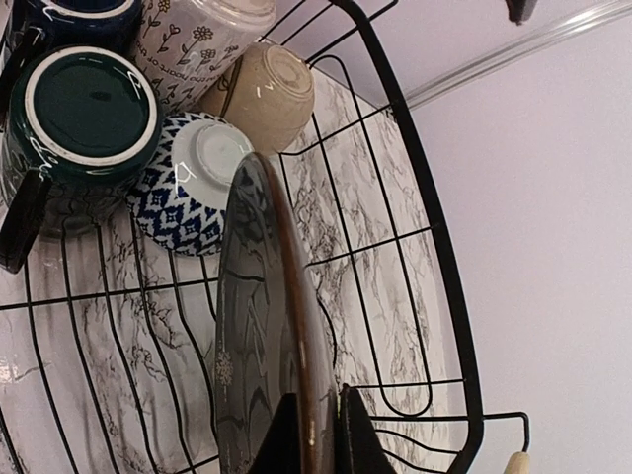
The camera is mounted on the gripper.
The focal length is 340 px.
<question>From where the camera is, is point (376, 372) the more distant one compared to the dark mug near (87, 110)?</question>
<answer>Yes.</answer>
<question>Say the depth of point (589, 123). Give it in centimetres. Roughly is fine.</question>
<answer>Approximately 42cm.</answer>
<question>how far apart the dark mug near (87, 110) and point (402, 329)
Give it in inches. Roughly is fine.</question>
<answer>About 18in.</answer>
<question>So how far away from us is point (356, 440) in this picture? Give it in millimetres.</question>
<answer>Somewhere near 66mm.</answer>
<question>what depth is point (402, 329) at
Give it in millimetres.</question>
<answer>462mm from the camera.</answer>
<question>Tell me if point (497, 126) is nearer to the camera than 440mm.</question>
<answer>No.</answer>
